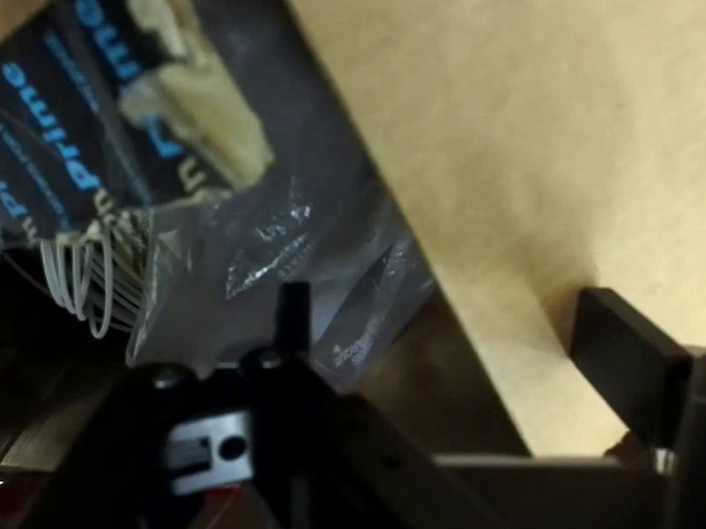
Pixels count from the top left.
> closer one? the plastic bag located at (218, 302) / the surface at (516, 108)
the surface at (516, 108)
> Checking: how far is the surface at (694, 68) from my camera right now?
around 15.9 cm
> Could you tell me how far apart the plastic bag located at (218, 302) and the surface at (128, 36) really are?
around 15.4 cm
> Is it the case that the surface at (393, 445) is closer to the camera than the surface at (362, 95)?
yes
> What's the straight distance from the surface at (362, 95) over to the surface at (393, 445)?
around 6.8 cm
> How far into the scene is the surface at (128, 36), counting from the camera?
around 8.0 cm
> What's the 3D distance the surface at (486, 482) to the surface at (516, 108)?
around 8.2 cm
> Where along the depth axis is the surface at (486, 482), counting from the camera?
around 9.4 cm
